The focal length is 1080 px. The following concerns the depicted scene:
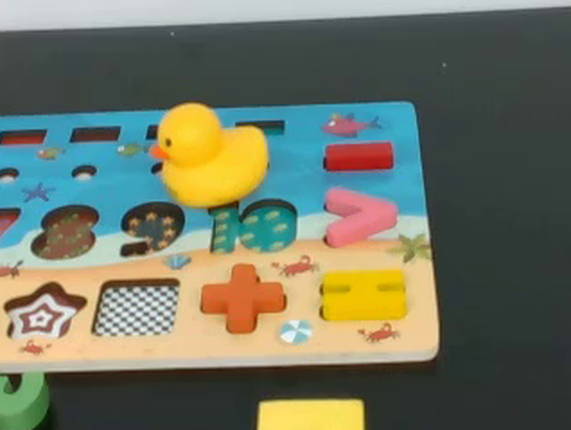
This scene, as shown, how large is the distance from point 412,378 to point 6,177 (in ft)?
0.764

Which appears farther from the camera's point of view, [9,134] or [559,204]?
[9,134]

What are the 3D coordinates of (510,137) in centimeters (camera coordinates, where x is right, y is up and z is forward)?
(11.2, 3.8, 54.3)

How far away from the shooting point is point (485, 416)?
402 millimetres

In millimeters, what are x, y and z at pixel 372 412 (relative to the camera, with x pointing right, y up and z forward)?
(33, -75, 405)

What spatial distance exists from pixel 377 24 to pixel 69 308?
11.02 inches

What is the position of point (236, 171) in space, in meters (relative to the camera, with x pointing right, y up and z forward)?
(-0.022, 0.020, 0.492)

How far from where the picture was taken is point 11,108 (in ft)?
1.926

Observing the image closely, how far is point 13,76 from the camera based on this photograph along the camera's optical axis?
0.615 meters

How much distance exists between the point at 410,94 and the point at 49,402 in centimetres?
26.3

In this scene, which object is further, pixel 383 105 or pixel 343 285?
pixel 383 105

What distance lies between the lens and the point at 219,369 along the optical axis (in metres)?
0.427

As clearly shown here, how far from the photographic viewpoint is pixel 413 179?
20.24 inches

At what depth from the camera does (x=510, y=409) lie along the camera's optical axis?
404 mm

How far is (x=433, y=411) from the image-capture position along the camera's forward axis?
40.5 centimetres

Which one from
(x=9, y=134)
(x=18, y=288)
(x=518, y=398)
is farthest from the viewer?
(x=9, y=134)

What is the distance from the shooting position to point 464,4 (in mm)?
655

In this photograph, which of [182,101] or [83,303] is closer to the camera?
[83,303]

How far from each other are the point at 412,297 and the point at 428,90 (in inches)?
6.58

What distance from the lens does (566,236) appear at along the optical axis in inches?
18.91

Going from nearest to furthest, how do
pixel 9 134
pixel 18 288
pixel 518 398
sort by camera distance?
pixel 518 398 → pixel 18 288 → pixel 9 134

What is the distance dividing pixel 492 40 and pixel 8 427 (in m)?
0.355

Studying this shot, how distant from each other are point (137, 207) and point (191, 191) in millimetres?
30
